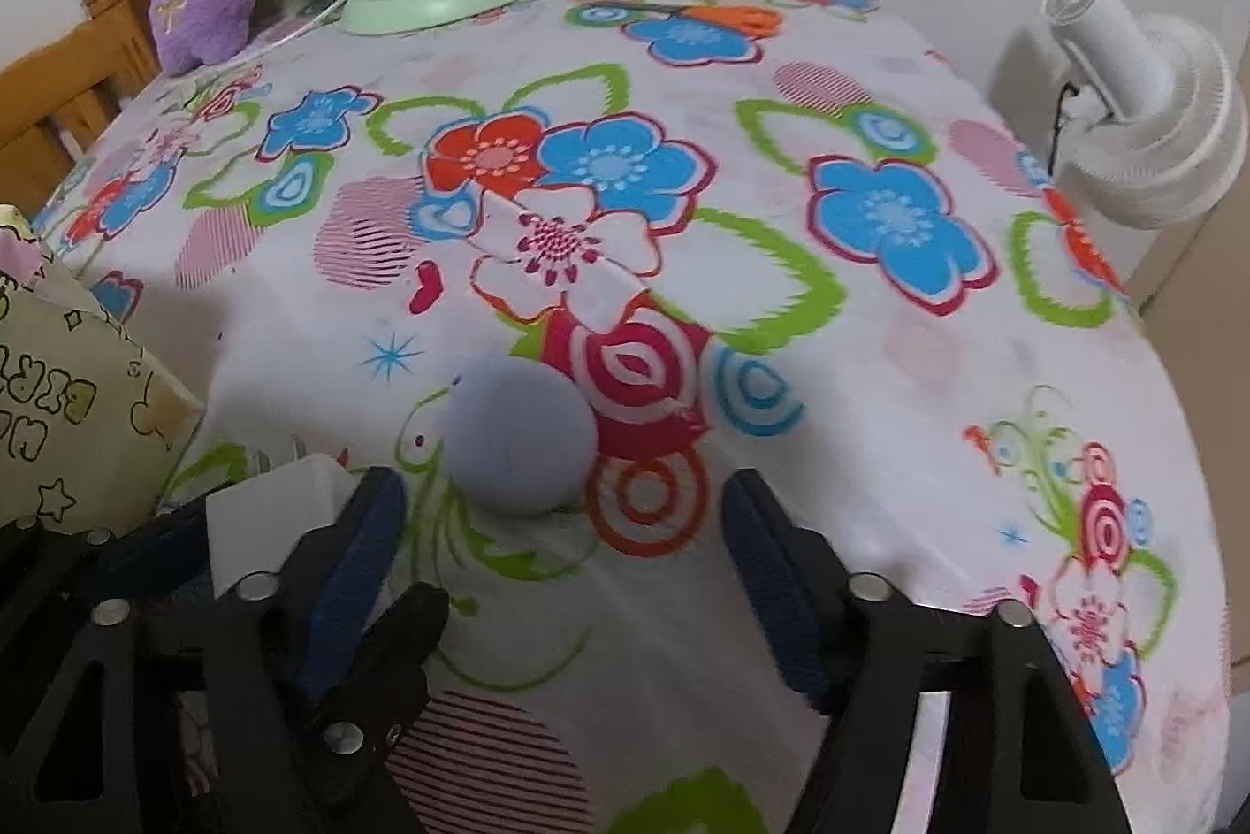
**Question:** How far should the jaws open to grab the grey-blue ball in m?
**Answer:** Approx. 0.038 m.

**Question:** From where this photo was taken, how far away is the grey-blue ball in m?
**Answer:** Approx. 0.132 m.

